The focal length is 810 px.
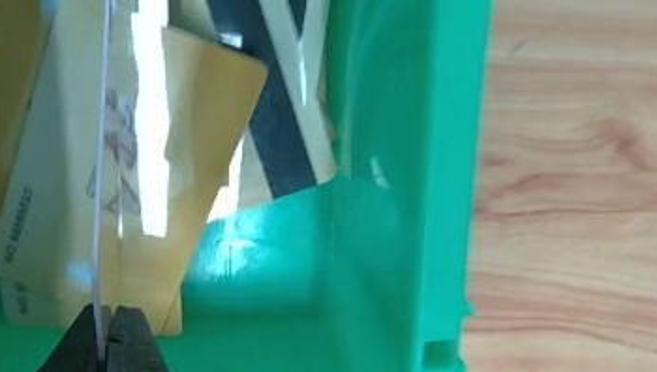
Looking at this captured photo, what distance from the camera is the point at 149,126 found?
0.202 metres

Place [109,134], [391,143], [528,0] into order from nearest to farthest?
[391,143] < [109,134] < [528,0]

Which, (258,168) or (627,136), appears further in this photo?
(627,136)

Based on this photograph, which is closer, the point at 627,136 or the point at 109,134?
the point at 109,134

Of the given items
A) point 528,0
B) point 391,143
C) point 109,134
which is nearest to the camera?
point 391,143

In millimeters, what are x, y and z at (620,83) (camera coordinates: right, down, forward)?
(78, -28, 246)

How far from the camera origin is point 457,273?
167 mm

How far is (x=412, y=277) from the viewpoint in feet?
0.560

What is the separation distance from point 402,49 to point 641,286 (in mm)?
137

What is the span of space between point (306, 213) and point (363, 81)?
0.049 metres

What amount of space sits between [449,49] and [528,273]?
12.3cm

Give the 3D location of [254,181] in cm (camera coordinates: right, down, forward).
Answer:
(-2.0, -0.1, 21.9)

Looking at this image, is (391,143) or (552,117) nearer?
(391,143)

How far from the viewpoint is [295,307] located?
0.243 metres

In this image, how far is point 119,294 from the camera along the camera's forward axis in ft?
0.719

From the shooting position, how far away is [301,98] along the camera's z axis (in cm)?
21.5

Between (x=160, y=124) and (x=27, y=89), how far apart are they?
36mm

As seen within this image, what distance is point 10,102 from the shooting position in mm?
198

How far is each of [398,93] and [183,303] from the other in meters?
0.100

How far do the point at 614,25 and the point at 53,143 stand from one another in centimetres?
15.4

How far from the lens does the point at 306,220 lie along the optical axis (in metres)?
0.236

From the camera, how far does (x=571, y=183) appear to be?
0.253 metres

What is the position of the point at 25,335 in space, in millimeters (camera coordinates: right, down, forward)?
(-88, 43, 222)
